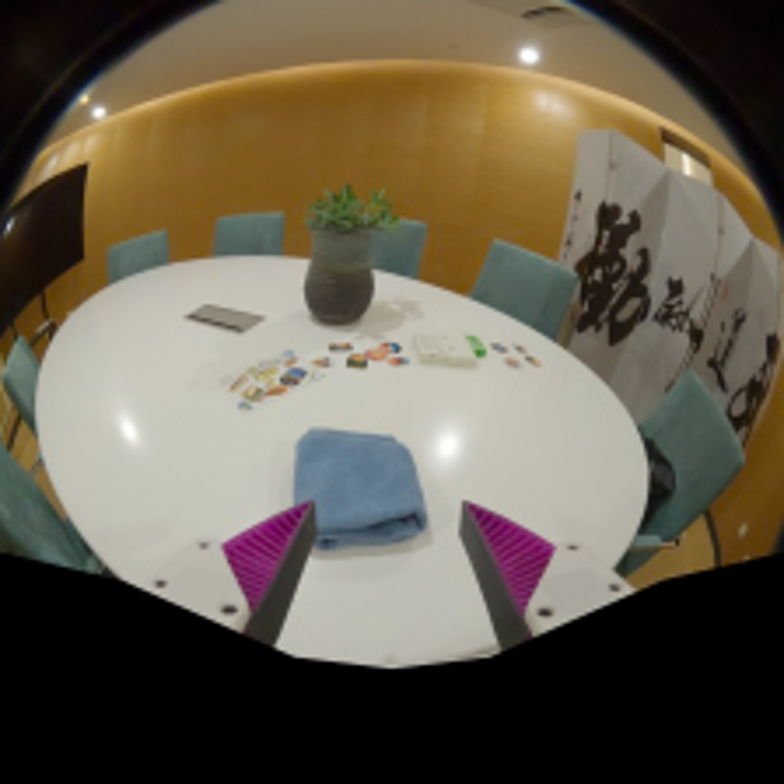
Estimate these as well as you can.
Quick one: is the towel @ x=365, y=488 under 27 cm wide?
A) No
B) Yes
B)

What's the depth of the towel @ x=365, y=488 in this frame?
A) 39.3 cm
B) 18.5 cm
A)

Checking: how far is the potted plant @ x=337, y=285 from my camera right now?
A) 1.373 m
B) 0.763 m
B)

